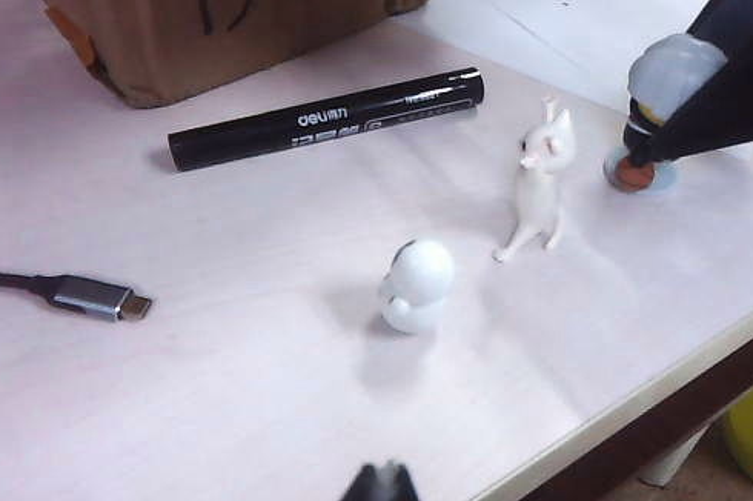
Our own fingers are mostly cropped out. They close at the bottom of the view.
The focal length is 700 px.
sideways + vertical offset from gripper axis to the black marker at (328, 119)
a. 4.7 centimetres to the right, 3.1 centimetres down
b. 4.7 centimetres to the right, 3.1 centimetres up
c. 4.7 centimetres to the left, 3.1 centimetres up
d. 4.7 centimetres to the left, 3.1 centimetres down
d.
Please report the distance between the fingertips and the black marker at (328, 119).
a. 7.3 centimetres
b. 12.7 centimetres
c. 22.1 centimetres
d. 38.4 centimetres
c.
